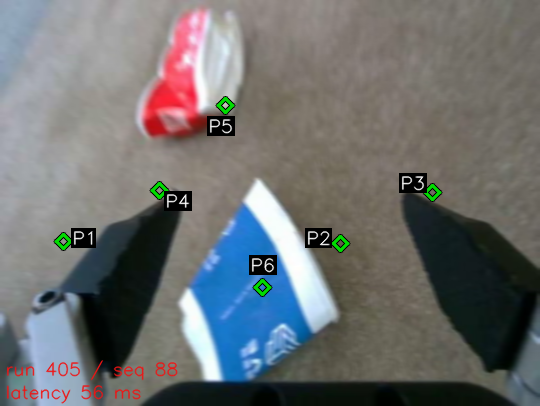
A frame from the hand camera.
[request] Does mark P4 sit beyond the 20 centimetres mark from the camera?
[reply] Yes
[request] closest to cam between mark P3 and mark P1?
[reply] Mark P3
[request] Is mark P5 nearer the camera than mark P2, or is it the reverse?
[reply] Mark P2
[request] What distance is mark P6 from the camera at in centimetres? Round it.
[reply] 21 centimetres
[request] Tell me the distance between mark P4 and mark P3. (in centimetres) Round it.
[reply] 28 centimetres
